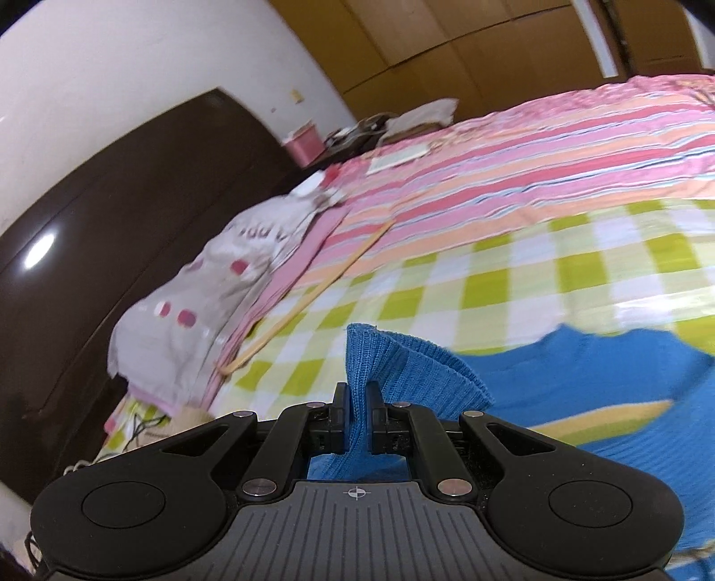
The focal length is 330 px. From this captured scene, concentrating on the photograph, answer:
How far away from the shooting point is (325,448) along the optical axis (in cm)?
9.3

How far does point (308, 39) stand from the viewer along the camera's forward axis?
5.399ft

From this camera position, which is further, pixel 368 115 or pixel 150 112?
pixel 368 115

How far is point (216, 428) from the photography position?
78mm

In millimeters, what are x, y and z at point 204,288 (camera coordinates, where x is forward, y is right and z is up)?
(600, -300, 39)

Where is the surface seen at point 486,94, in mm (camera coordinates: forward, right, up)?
(1592, 765, 1280)

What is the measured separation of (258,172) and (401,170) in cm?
61.4

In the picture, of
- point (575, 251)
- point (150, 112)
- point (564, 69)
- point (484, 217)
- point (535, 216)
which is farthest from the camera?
point (564, 69)

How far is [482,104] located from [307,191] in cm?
134.8

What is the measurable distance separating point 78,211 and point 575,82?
2382 mm

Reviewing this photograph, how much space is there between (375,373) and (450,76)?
2.094 metres

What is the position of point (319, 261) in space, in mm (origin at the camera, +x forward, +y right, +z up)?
(728, -87, 105)

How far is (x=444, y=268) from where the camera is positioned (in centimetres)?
43.6

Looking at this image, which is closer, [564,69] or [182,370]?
[182,370]

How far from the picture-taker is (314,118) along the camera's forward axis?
1.724m

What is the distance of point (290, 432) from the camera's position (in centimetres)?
7.9

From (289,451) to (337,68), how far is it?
233.5 cm

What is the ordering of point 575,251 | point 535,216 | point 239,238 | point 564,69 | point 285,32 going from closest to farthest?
point 575,251 → point 535,216 → point 239,238 → point 564,69 → point 285,32

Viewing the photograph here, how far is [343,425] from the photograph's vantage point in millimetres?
95

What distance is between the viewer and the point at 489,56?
1.401 metres

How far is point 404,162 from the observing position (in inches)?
36.46

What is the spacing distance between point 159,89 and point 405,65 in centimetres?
140.9

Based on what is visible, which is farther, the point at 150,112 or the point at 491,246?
the point at 150,112
